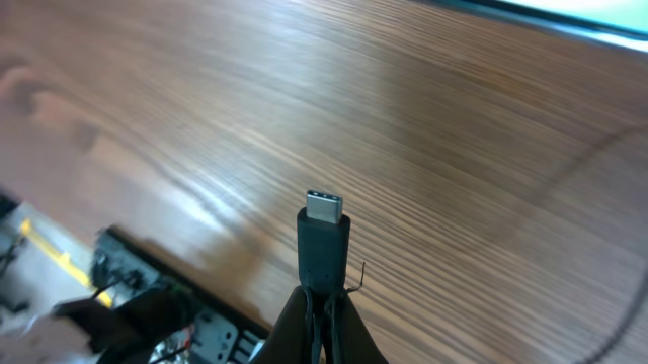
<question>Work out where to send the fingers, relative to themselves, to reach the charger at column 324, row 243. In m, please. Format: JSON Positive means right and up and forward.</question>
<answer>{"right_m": 0.001, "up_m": 0.026, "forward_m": -0.008}</answer>
